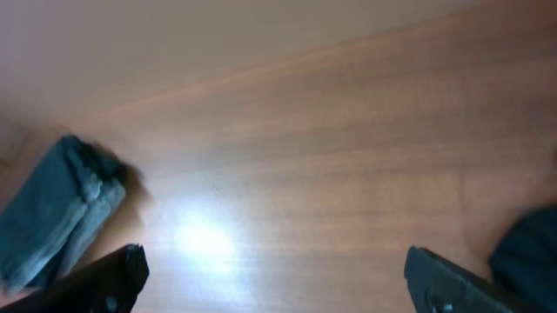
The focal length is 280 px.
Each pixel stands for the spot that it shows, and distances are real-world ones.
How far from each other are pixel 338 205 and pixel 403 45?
0.986 feet

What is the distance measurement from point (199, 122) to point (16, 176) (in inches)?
24.07

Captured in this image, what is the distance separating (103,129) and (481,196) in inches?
31.43

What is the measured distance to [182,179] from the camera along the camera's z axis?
53.4 cm

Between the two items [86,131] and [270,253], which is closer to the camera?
[270,253]

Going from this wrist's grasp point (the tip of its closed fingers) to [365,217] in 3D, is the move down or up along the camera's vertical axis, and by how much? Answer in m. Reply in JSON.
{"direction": "down", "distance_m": 0.049}

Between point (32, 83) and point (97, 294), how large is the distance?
2.744 feet

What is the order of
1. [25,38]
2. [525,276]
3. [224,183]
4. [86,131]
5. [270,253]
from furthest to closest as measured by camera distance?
[86,131] → [25,38] → [224,183] → [270,253] → [525,276]

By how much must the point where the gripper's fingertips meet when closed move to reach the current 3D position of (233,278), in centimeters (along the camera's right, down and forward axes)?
(-6.1, 14.4, 31.3)

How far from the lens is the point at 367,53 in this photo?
0.502 m

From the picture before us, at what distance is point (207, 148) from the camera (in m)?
0.546

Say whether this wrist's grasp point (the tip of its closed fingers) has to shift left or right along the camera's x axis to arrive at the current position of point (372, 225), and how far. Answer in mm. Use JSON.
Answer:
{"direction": "right", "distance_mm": 127}

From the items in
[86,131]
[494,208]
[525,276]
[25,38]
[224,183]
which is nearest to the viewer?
[525,276]

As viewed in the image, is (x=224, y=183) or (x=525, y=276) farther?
(x=224, y=183)

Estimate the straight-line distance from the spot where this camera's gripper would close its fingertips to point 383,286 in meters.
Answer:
0.298

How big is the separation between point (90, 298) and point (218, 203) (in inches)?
16.35

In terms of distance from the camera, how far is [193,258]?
447mm

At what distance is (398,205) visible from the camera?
1.211 feet

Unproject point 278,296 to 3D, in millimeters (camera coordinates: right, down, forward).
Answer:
(3, 187, 374)

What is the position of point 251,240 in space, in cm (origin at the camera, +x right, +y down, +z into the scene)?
(-3.7, 12.8, 42.5)

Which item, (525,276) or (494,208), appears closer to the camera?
(525,276)

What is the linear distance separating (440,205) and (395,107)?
16.2cm

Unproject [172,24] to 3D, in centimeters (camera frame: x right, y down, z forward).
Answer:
(-18.7, -23.8, 51.0)

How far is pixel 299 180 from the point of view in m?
0.440

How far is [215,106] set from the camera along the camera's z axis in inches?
23.29

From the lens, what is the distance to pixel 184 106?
2.071ft

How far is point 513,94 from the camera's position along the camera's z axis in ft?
1.235
